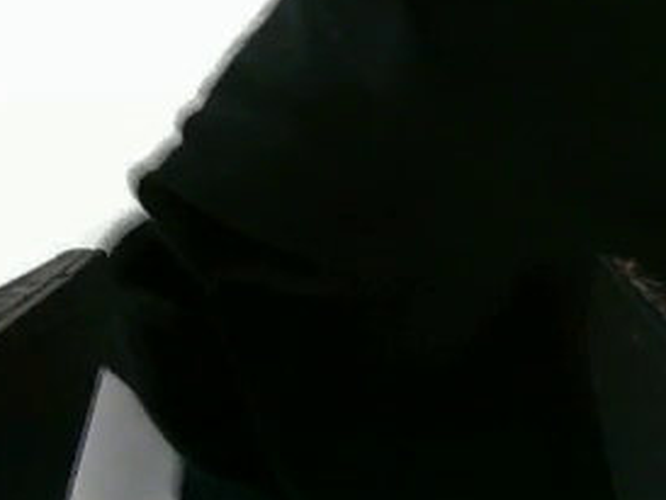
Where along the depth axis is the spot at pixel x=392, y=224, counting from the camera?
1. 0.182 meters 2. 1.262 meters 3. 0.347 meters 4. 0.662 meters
1
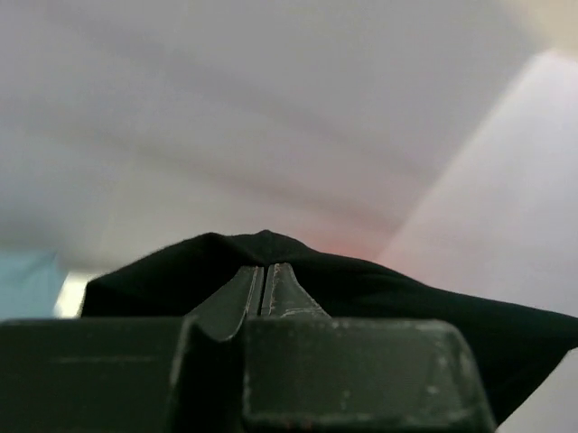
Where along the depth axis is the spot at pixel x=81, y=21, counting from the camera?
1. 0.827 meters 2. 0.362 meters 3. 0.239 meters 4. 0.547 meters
4
